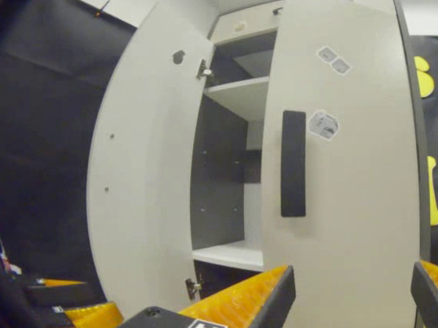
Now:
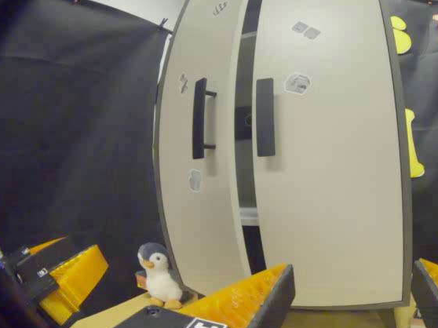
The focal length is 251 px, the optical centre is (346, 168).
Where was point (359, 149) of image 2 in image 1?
[381, 211]
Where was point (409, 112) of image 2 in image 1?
[431, 159]
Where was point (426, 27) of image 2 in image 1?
out of view
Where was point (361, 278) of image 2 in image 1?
out of view
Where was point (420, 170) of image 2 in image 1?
out of view
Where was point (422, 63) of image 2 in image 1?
out of view
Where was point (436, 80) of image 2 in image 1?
out of view
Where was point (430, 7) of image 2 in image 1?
out of view
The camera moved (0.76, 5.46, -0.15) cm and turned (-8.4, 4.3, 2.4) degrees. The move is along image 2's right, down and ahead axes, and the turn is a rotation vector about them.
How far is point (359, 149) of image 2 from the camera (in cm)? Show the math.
Match in image 1: (381, 211)
Lens distortion: too large to triangulate
Depth by eye ~ 42.2 cm
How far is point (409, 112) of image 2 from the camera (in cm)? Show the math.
Match in image 1: (431, 159)
Lens distortion: too large to triangulate
Depth by eye ~ 93.0 cm
